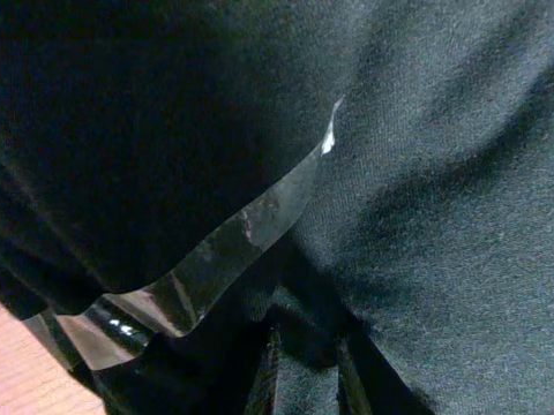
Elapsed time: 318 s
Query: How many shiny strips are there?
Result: There is one shiny strip.
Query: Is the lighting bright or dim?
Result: Dim
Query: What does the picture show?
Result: A close-up of dark, folded fabric with a shiny strip along one edge, and a bit of pinkish surface at the lower left.
Query: does the camera sit more than 4 cm from the point near 448,208
Write 1 for yes and 0 for no.
Result: 1
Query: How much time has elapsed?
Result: 318 seconds have elapsed.
